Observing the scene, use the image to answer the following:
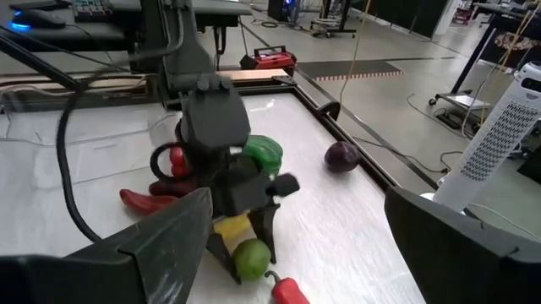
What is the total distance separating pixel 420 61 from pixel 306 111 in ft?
15.572

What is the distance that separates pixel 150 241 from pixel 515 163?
314.9 cm

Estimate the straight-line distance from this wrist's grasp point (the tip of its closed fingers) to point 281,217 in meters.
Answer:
0.349

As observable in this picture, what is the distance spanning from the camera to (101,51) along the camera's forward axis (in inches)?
35.31

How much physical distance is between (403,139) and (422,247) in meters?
2.693

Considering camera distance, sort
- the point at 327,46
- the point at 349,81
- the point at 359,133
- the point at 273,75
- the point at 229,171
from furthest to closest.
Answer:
the point at 327,46
the point at 349,81
the point at 359,133
the point at 273,75
the point at 229,171

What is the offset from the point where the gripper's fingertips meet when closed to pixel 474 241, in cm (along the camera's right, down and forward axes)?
(3.7, 0.2, -4.4)

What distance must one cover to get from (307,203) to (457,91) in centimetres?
362.9

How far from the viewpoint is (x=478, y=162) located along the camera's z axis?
4.817 ft

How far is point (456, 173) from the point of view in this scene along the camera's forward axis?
5.201 feet

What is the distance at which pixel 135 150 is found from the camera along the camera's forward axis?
531mm

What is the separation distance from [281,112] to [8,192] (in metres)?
0.552

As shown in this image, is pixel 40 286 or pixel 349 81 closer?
pixel 40 286

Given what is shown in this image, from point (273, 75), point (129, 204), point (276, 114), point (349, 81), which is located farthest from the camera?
point (349, 81)

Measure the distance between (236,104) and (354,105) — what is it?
9.350 ft

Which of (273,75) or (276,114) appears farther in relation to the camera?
(273,75)

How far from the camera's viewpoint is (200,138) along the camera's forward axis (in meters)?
0.257

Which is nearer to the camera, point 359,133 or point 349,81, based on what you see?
point 359,133

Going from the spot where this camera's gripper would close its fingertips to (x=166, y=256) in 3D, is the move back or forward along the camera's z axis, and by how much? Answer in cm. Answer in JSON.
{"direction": "back", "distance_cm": 3.8}

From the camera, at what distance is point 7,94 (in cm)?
61.3

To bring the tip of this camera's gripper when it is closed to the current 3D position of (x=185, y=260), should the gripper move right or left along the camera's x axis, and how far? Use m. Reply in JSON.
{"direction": "left", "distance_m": 0.038}

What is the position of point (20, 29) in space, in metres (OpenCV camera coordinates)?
(-0.739, -0.365, 0.792)

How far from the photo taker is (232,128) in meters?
0.271

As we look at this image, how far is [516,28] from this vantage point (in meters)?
2.357

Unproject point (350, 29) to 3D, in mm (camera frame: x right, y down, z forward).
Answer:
(1530, -2536, 5523)

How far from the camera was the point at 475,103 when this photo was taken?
2.904 meters

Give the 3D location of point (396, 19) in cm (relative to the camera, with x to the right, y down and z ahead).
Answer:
(264.0, -291.2, 588.6)
